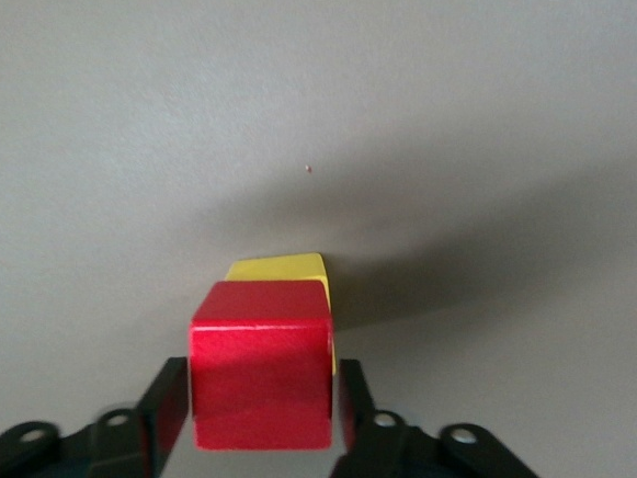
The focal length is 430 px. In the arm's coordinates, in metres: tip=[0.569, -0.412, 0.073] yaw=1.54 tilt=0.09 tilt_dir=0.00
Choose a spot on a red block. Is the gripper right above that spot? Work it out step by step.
Red block: at (260, 336)
Spot straight below the gripper: (262, 380)
Error right in the image ≈ 0.001 m
Error up in the image ≈ 0.028 m
Image right, in the arm's axes = (cos(yaw), sin(yaw)) = (cos(1.54), sin(1.54)) = (0.031, 1.000)
Image up, in the arm's axes = (-sin(yaw), cos(yaw)) = (-1.000, 0.031)
Move = error right × image right + error up × image up = 0.001 × (0.031, 1.000) + 0.028 × (-1.000, 0.031) = (-0.028, 0.002) m
Target = tip + move = (0.569, -0.412) + (-0.028, 0.002) = (0.541, -0.410) m
Distance to move = √((-0.028)² + 0.002²) = 0.028 m
Lined up (within 0.02 m)? 0.028 ≥ 0.02, so no
